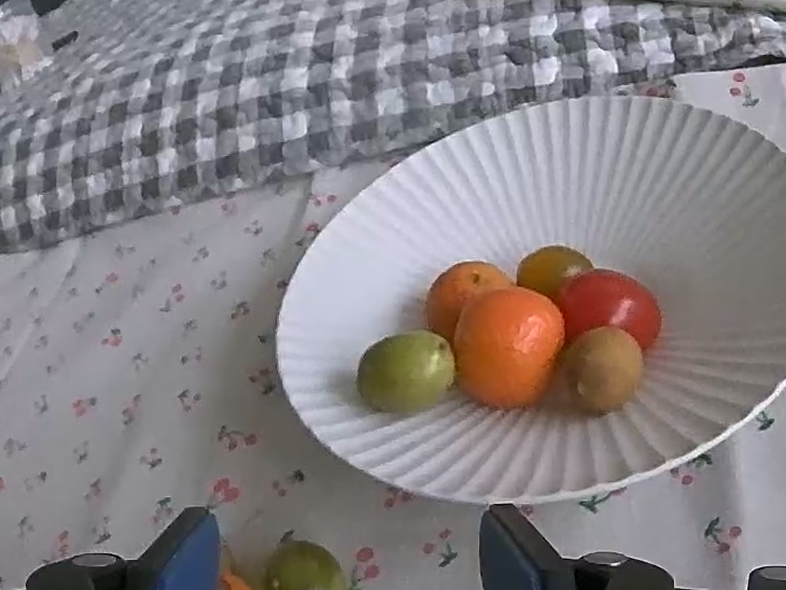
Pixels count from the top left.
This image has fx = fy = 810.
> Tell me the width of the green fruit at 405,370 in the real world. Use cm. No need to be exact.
3 cm
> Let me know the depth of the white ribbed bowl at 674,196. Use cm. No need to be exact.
31 cm
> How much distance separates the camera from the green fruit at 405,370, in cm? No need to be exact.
27 cm
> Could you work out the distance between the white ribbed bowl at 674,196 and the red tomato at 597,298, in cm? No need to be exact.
8 cm
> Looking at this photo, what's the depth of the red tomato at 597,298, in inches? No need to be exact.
11 in
